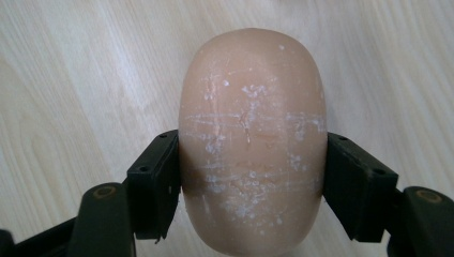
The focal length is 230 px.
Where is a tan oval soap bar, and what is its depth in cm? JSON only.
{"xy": [253, 132], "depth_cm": 7.4}
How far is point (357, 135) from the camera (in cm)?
13.8
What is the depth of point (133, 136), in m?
0.142
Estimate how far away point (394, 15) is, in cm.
13.5
